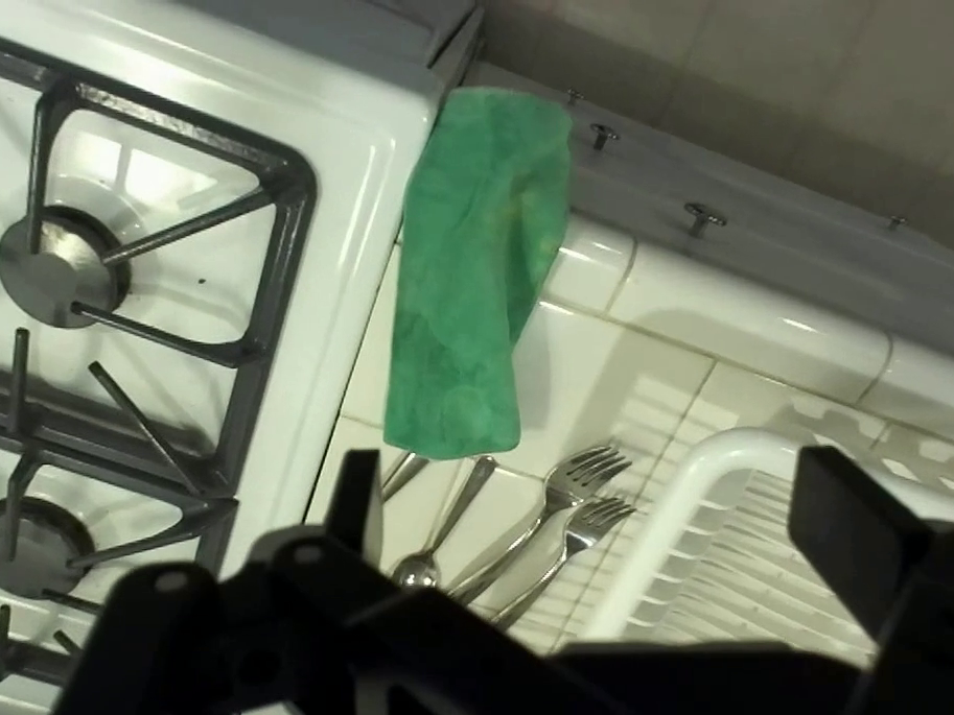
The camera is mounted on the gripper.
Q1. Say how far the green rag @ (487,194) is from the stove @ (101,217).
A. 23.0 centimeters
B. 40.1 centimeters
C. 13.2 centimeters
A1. A. 23.0 centimeters

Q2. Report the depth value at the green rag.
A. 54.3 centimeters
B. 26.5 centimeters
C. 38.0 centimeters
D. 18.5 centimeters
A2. C. 38.0 centimeters

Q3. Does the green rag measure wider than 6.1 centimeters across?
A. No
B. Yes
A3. B. Yes

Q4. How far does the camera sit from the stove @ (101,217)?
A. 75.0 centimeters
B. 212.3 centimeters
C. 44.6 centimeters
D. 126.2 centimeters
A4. C. 44.6 centimeters

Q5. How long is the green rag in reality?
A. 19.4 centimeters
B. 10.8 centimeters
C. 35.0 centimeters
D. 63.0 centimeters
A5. A. 19.4 centimeters

